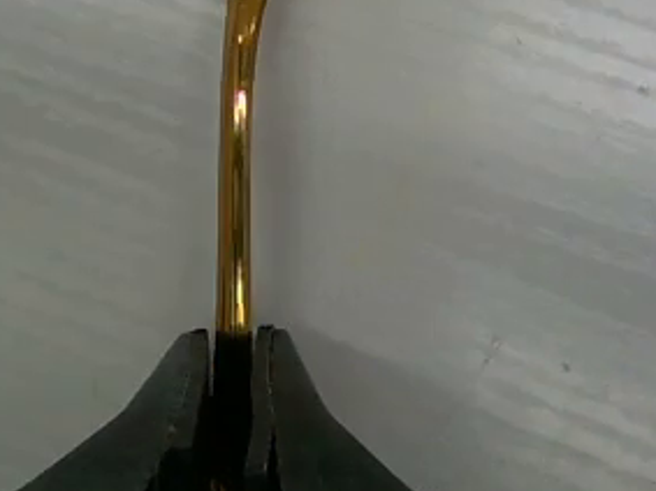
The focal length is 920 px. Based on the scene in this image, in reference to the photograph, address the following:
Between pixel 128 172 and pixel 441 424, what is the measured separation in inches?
2.67

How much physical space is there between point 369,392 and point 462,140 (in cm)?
4.5

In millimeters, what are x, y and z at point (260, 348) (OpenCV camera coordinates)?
(-10, 15, 133)

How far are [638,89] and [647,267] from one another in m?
0.029

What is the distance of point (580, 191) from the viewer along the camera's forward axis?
0.151m

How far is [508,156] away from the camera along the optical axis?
0.493 ft

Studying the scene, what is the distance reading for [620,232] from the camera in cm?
15.2

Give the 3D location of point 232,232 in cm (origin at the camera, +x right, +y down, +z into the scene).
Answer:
(-1.6, -0.2, 14.9)

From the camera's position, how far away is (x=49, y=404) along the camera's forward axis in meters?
0.158

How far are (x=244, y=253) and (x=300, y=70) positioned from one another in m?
0.031

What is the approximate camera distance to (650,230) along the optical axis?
0.152 metres

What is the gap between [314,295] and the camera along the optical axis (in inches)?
6.07

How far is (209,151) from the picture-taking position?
0.150m

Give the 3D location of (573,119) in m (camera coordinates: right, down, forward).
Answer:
(0.039, -0.020, 0.149)

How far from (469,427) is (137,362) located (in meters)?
0.058

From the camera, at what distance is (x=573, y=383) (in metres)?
0.156

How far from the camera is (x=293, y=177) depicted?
151 millimetres

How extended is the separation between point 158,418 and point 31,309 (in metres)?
0.061
